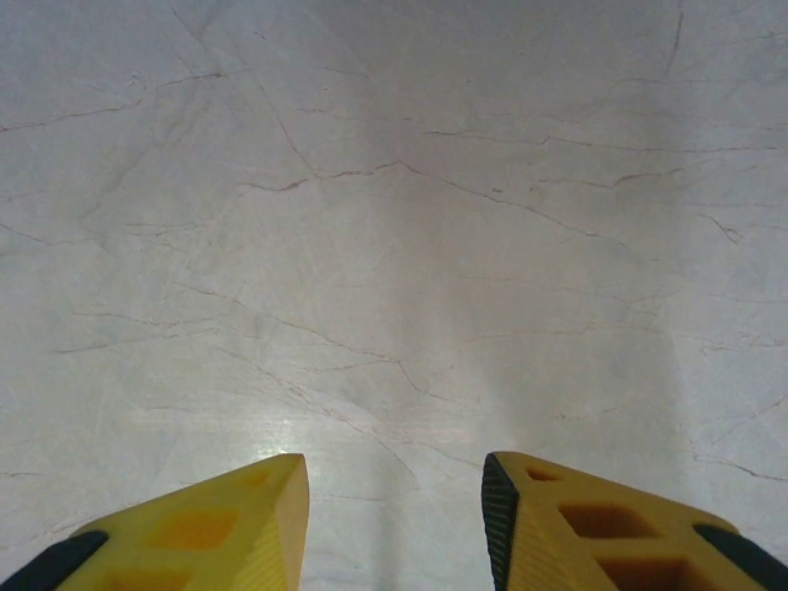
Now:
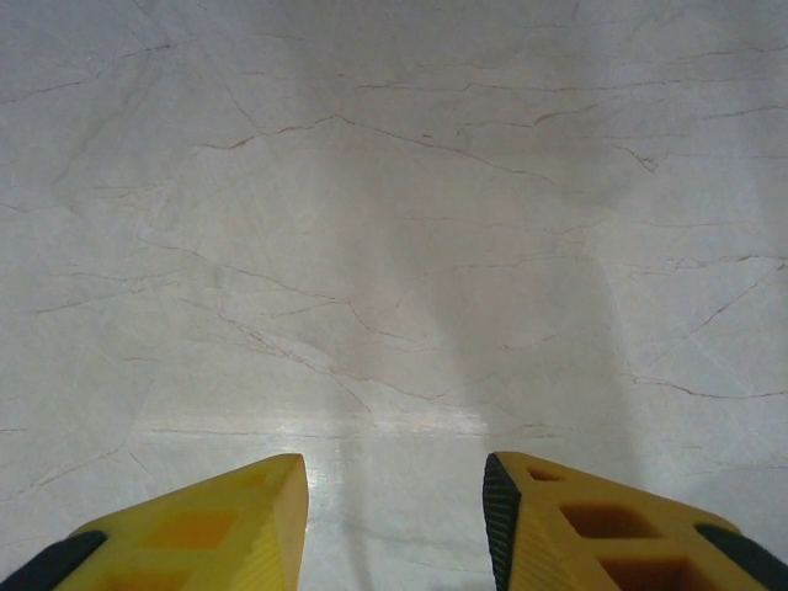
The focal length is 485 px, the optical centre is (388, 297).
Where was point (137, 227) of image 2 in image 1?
[173, 268]
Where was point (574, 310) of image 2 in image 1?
[638, 383]
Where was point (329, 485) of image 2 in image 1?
[364, 548]
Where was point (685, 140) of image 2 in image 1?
[774, 212]
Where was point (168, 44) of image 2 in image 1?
[218, 73]
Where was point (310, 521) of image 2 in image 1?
[342, 583]
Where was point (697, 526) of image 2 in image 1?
on the gripper
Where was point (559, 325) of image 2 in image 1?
[621, 397]
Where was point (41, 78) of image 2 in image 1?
[75, 101]
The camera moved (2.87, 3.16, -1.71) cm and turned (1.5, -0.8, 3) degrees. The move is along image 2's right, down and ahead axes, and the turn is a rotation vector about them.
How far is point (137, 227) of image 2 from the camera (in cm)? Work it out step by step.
Match in image 1: (173, 268)
Lens distortion: small
Corrected for the turn = (173, 268) rotated by (-1.5, 0.8, -3) degrees = (180, 292)
Shift in y = 292 - 227 = 65 px
Pixels from centre = 292 - 297 = -5 px
Depth = (focal length * move down - pixels from centre * move ahead) / shift = (485 * 3.16 - (-5) * (-1.71)) / 65 = (1532.6 - 8.55) / 65 = 1524.05 / 65 = 23.4 cm
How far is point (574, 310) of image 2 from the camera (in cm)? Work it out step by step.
Match in image 1: (638, 383)
Lens distortion: small
Corrected for the turn = (638, 383) rotated by (-1.5, 0.8, -3) degrees = (652, 383)
Shift in x = 652 - 574 = 78 px
Pixels from centre = 652 - 388 = 264 px
Depth = (focal length * move right - pixels from centre * move ahead) / shift = (485 * 2.87 - 264 * (-1.71)) / 78 = (1391.95 - (-451.44)) / 78 = 1843.39 / 78 = 23.6 cm
